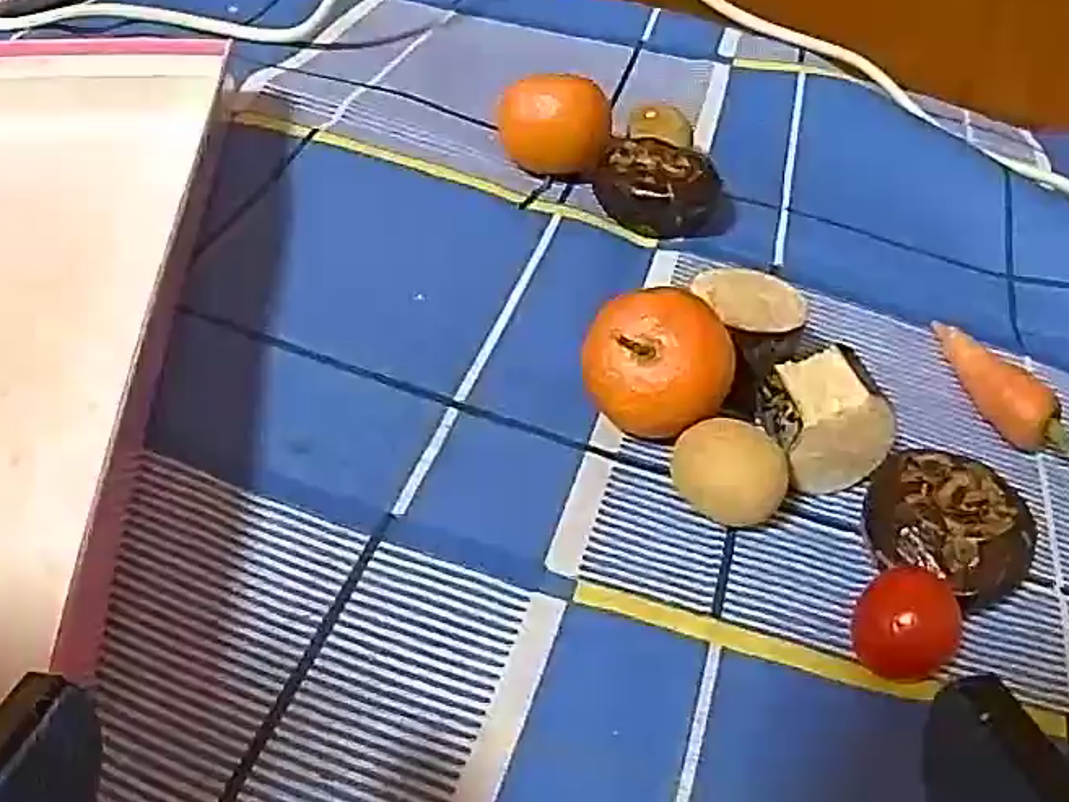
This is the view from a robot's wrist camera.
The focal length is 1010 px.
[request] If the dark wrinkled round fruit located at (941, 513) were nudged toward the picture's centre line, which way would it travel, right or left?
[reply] left
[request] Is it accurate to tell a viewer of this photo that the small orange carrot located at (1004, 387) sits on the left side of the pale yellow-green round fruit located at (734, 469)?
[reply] no
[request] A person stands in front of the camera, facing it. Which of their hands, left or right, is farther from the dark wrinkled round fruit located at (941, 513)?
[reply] right
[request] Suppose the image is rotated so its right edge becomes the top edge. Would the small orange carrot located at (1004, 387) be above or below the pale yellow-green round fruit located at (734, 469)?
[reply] above
